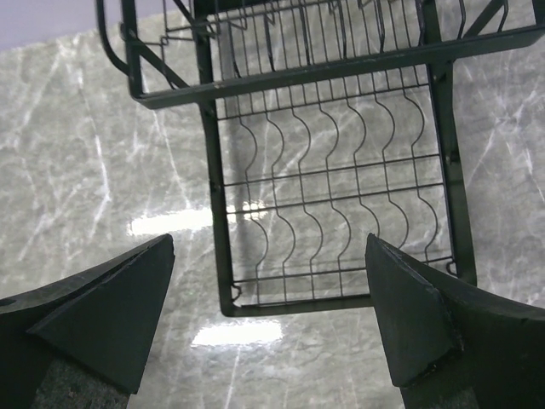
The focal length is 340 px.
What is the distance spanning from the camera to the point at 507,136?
41.9cm

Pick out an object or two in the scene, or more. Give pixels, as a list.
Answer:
- black wire dish rack (332, 213)

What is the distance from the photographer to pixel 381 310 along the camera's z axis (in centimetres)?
12.4

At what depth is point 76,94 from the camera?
510 millimetres

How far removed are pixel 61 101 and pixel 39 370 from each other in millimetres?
562

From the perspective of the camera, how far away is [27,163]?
0.517 metres

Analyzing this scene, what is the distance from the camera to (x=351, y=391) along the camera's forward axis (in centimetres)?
43.2

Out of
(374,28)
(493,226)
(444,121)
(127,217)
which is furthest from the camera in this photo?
(127,217)

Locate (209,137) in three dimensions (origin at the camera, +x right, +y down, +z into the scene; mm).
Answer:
(-84, -80, 410)

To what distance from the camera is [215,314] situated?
0.462 m

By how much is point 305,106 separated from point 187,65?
0.185m

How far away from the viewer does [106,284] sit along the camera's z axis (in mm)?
94

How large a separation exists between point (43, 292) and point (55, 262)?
0.506 meters

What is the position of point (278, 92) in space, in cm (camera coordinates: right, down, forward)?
(0.0, -15.2, 46.2)

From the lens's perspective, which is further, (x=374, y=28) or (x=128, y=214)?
(x=128, y=214)

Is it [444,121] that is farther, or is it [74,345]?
[444,121]

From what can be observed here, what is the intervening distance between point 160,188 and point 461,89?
1.410 feet

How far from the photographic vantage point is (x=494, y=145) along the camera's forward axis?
16.56 inches
